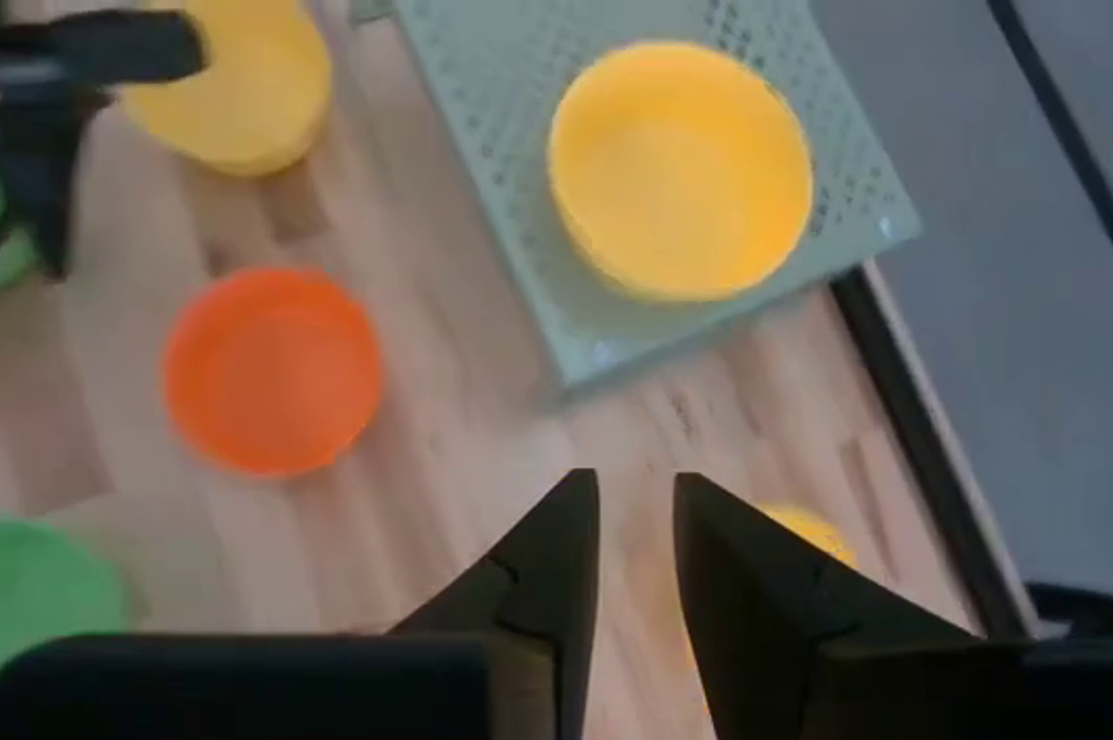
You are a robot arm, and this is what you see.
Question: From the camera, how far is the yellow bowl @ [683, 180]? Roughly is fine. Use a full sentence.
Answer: The camera sees the yellow bowl @ [683, 180] at a depth of 33 cm.

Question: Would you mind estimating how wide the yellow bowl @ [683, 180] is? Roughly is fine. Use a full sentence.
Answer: In reality, the yellow bowl @ [683, 180] is 12 cm wide.

